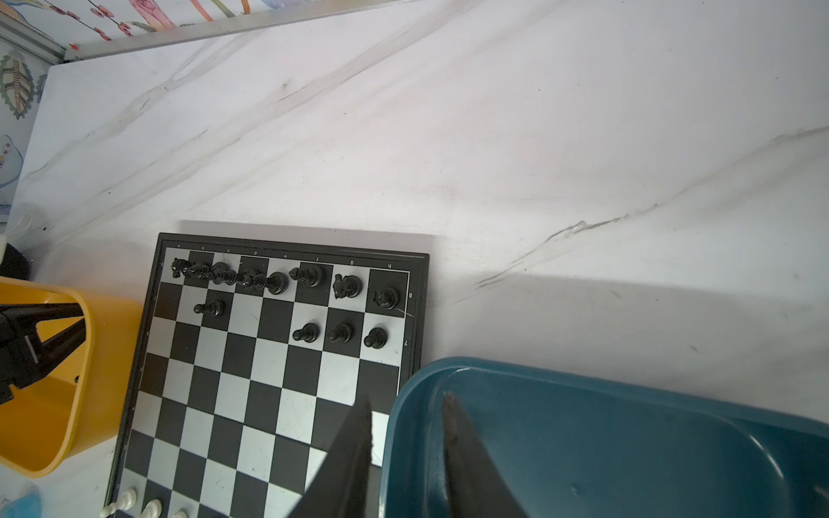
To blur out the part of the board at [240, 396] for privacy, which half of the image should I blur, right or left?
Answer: left
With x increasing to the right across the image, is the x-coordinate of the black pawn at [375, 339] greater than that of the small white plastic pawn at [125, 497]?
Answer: yes
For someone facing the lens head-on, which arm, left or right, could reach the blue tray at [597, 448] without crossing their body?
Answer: left
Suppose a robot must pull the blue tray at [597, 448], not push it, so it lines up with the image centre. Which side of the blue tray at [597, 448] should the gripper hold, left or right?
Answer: left
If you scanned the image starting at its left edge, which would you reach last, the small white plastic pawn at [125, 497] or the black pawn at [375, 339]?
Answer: the black pawn
